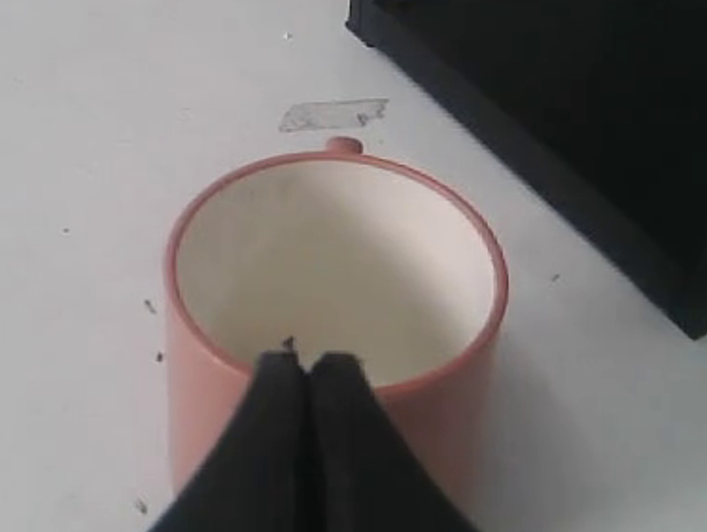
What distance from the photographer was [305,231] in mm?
258

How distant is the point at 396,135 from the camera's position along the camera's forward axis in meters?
0.409

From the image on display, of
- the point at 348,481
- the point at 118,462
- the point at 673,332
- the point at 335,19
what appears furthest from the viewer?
the point at 335,19

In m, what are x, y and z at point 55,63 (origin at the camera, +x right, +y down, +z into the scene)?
(-0.143, -0.097, 0.433)

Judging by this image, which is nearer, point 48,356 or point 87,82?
point 48,356

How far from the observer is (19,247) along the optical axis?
33.8 cm

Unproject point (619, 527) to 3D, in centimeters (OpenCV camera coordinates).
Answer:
(7.3, 7.2, 27.5)

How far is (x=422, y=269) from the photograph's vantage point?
0.258 metres

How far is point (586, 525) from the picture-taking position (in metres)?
0.274

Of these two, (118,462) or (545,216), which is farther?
(545,216)

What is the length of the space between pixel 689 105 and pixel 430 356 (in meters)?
0.208

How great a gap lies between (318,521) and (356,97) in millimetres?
351

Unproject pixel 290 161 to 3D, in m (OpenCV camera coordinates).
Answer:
(-0.017, -0.027, 0.243)

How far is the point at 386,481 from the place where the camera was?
0.287 feet

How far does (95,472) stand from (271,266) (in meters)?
0.079

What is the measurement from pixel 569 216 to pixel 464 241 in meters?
0.144

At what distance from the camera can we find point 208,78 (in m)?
0.432

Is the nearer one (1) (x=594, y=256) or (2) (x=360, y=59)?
(1) (x=594, y=256)

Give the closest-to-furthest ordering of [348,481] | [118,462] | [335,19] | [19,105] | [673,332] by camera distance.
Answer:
[348,481] < [118,462] < [673,332] < [19,105] < [335,19]

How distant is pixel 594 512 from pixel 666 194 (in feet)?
0.451

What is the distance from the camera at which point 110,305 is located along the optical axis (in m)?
0.319

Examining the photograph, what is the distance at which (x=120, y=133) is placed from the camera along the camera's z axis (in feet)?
1.292

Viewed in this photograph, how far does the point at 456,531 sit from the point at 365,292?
7.73 inches
